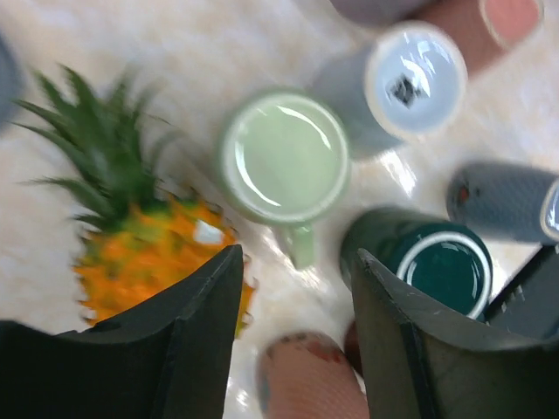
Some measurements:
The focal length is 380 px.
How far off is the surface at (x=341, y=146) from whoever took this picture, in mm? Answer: 217
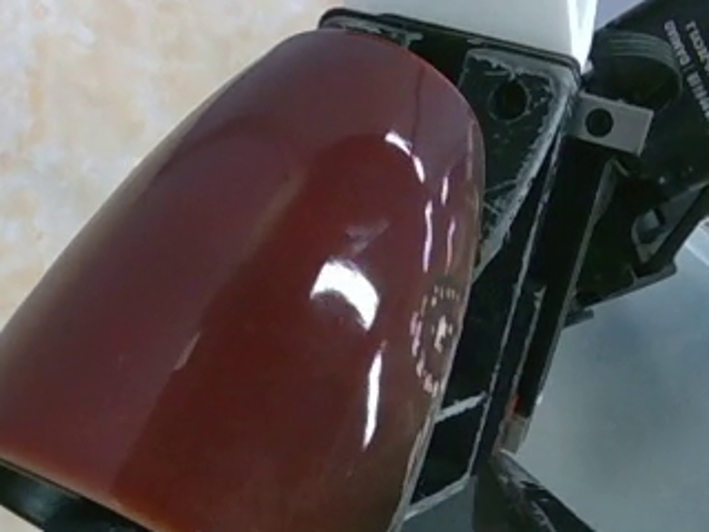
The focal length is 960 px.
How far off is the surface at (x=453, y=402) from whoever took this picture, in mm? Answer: 223
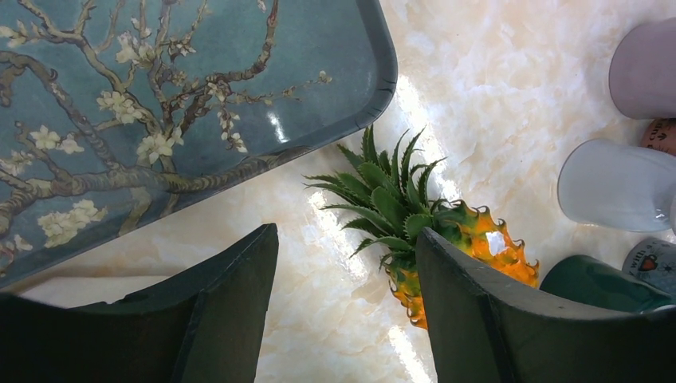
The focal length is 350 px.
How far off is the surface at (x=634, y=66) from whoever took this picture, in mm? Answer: 303
